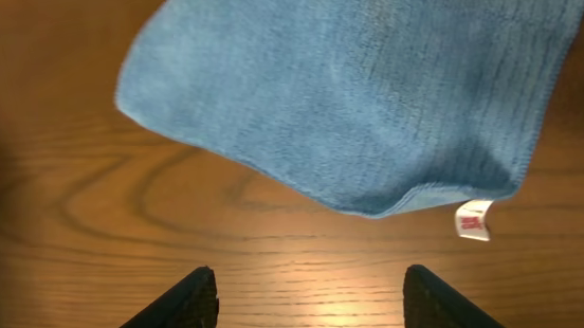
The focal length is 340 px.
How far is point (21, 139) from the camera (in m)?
0.342
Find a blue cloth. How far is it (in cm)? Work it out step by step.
Location: (359, 83)
Edges: (116, 96), (549, 96)
Size in pixels = 549 - 116 = 433 px
Physical size ≈ 31.1 cm
Depth = focal length · physical size / size in pixels = 340 · 31.1 / 433 = 24.4 cm
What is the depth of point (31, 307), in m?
0.345
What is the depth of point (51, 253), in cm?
33.3
